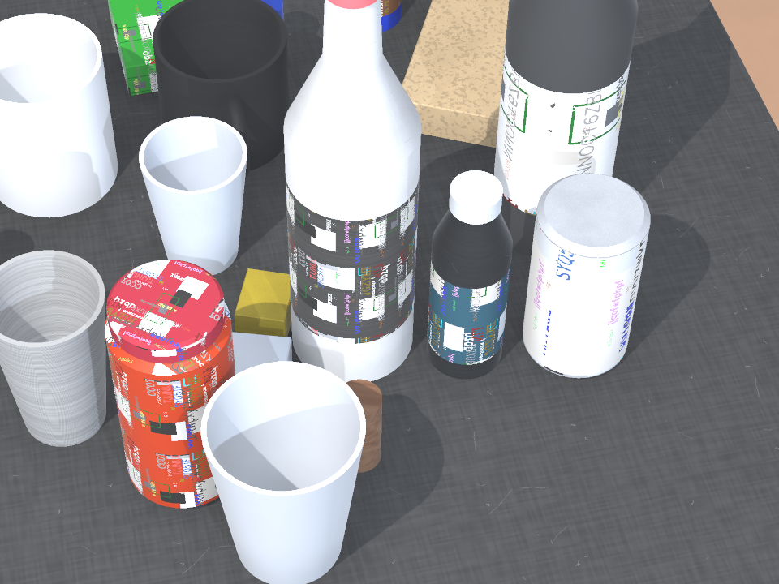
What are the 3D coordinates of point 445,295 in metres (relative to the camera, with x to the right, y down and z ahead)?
(0.033, 0.002, 1.068)

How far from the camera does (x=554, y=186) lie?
106.1 cm

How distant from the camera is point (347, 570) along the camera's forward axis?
1.03 m

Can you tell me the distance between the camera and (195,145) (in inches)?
45.36

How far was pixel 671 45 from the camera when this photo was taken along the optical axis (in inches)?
51.96

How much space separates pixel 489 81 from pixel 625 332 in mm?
236

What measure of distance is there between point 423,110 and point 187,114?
0.533ft

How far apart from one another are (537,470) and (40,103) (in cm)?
38.0

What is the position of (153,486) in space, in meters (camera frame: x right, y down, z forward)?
(-0.135, 0.111, 1.040)

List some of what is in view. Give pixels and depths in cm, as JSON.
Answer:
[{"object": "mug", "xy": [223, 54], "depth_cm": 126.0}, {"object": "jar", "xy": [168, 375], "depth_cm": 95.4}]

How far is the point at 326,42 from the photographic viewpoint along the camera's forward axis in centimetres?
94.3

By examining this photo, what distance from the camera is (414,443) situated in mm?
1091

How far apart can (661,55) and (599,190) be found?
28.7cm

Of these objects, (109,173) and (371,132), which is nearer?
(371,132)

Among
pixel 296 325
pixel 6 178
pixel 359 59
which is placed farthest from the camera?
pixel 6 178

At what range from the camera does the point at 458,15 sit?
4.246 feet

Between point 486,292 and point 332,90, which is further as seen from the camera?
point 486,292

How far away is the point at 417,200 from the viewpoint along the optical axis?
1.03 m
